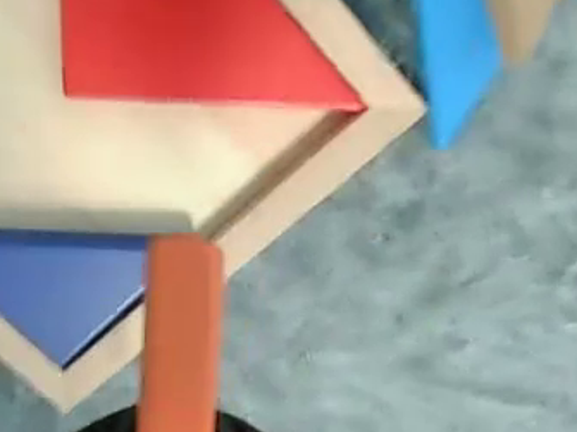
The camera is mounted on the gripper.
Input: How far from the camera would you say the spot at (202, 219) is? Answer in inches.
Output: 7.6 in.
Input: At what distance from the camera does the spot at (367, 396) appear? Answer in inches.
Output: 8.5 in.
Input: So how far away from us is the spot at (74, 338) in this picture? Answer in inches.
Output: 7.6 in.
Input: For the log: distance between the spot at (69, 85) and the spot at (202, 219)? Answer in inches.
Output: 1.8 in.
